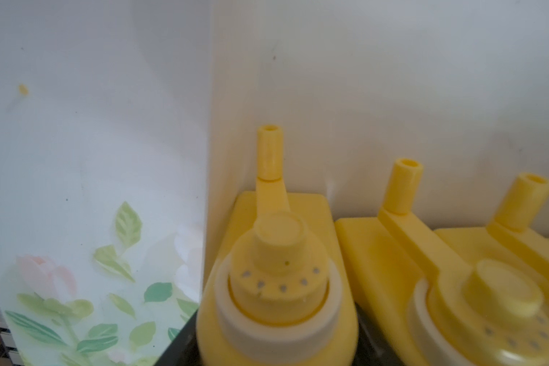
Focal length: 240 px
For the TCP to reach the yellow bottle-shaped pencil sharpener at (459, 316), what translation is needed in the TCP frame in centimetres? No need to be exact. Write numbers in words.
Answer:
right four centimetres, up three centimetres, back two centimetres
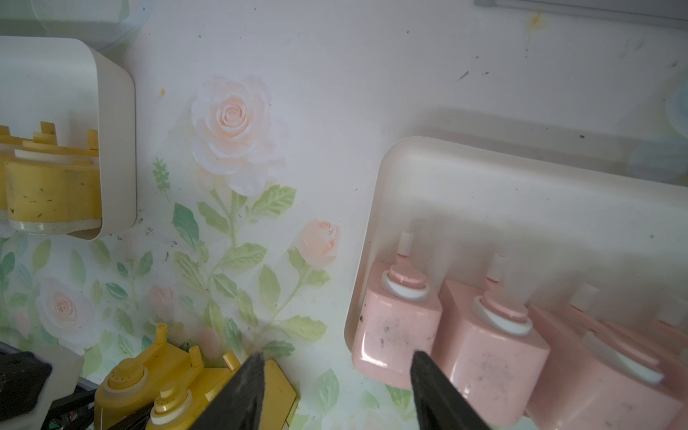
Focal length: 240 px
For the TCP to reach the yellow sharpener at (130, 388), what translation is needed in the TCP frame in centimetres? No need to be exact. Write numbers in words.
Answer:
left twenty-one centimetres, down fifteen centimetres, forward eight centimetres
